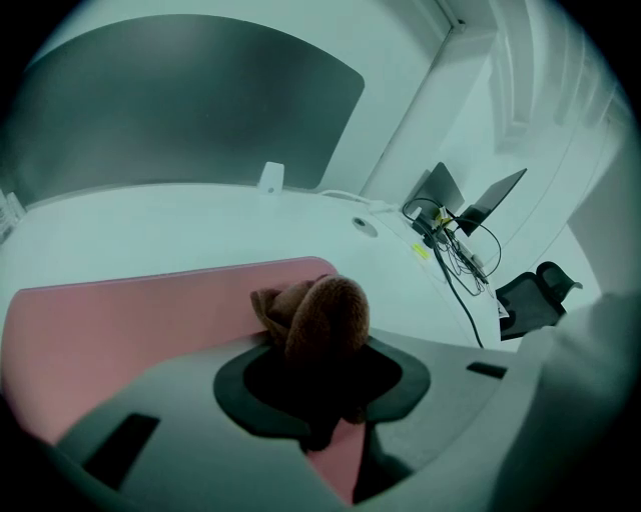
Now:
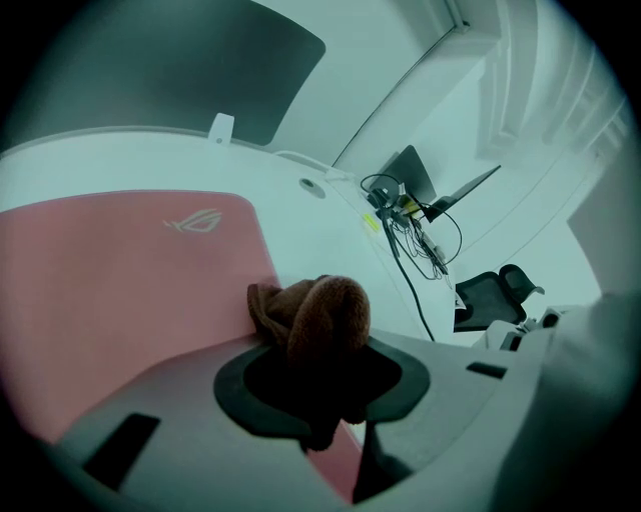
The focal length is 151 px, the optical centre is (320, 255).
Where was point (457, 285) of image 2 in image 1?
[497, 291]
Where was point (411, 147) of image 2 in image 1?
[441, 164]
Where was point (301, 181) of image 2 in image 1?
[354, 221]
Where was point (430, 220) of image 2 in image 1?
[467, 233]
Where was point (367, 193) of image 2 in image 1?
[411, 221]
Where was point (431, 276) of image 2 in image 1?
[476, 291]
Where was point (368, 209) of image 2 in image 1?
[415, 238]
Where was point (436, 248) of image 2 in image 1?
[473, 257]
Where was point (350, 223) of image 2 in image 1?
[405, 257]
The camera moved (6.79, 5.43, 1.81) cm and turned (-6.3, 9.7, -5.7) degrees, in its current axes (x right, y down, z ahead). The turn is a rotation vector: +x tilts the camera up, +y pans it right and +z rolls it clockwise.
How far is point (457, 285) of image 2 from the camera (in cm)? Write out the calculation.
In image 1: (497, 291)
Lens distortion: too large to triangulate
Depth by eye ≈ 79.4 cm
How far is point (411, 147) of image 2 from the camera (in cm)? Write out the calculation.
In image 1: (441, 164)
Lens distortion: too large to triangulate
Depth by eye ≈ 42.8 cm
